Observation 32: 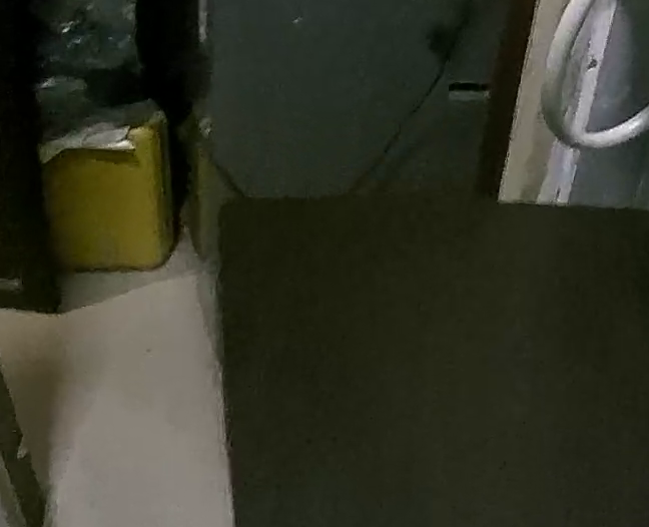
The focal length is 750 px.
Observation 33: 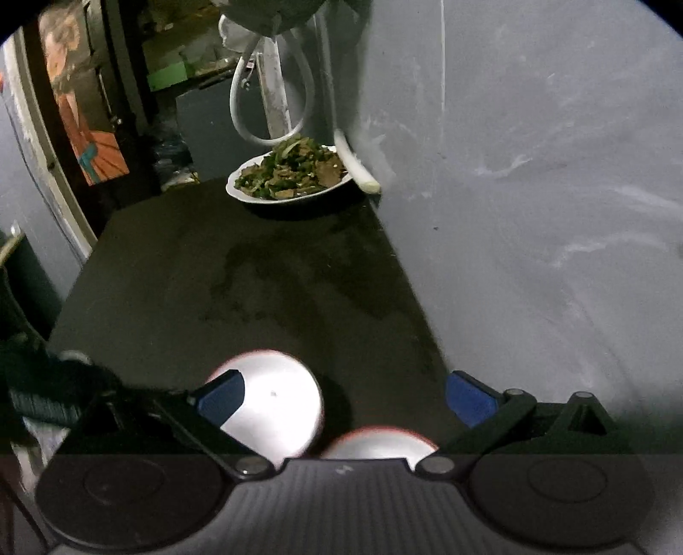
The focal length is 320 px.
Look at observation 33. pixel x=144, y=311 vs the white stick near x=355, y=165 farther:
white stick near x=355, y=165
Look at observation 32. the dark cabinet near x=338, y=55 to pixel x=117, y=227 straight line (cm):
82
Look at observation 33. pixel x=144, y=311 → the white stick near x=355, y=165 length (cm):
32
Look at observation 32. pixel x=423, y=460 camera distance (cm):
33
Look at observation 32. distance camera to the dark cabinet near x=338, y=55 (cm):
109
